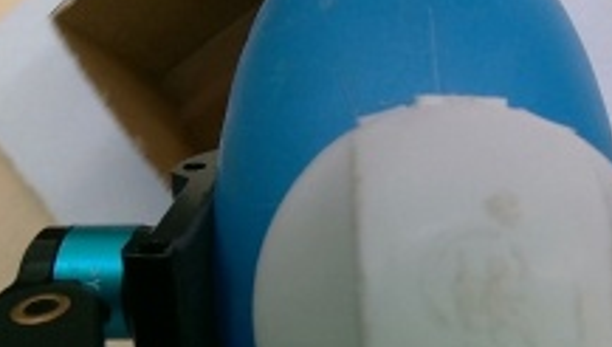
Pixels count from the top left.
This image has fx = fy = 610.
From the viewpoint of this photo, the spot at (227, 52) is 44.6 cm away.
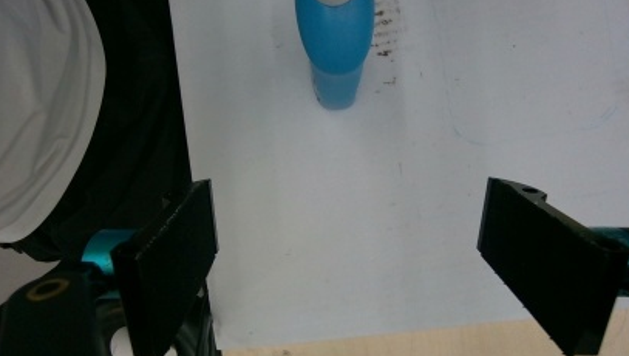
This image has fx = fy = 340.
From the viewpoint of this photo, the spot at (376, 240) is 37.7 cm away.
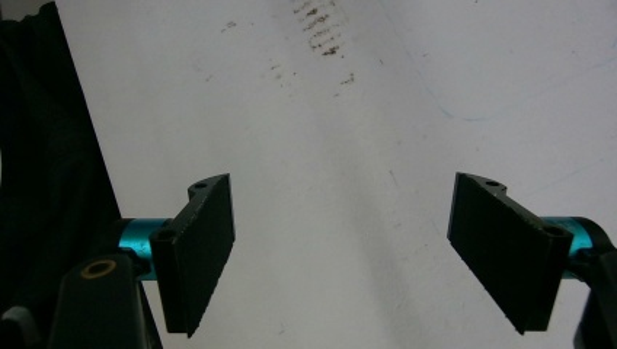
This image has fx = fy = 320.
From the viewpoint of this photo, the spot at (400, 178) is 27.0 cm away.
